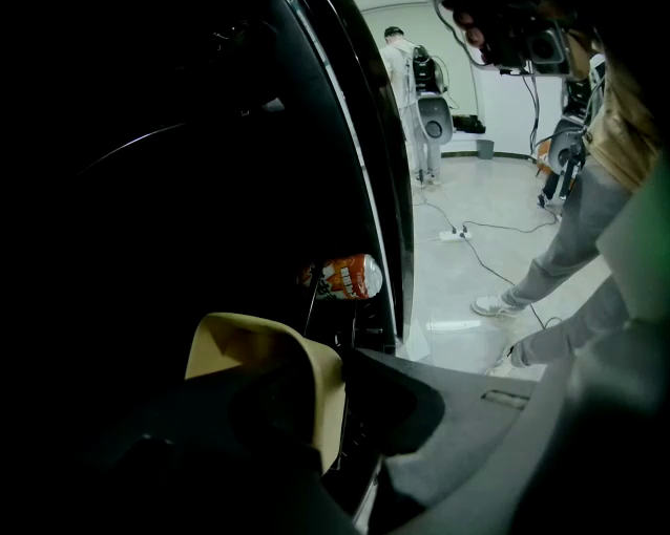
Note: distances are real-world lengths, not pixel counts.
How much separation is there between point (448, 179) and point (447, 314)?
1775mm

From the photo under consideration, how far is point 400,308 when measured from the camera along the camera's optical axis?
0.421m

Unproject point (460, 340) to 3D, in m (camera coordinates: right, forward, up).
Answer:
(0.575, 0.580, -0.335)

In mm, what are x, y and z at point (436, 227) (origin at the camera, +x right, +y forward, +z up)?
(819, 1141, 328)

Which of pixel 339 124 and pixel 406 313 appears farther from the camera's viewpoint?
pixel 406 313

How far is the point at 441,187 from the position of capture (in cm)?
150.6

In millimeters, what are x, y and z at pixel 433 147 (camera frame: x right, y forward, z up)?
(1116, 1381, 1369)

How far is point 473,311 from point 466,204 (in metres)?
1.106

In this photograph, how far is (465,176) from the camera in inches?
57.99

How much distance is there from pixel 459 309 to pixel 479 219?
860mm

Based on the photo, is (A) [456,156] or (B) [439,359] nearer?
(B) [439,359]

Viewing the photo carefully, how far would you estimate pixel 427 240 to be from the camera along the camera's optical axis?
108.5cm

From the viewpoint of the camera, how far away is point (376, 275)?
0.204 m

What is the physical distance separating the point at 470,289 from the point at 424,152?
5.524 ft

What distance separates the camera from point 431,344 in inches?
25.02

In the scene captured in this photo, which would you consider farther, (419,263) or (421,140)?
(421,140)

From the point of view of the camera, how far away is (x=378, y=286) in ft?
0.685

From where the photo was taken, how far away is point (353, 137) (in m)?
0.149

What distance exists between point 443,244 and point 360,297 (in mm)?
1095

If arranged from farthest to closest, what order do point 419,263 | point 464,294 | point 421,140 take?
point 421,140 > point 419,263 > point 464,294

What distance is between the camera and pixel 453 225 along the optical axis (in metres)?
1.080

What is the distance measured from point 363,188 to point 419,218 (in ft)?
4.475

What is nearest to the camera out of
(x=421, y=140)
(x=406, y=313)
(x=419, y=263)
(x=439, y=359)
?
(x=406, y=313)
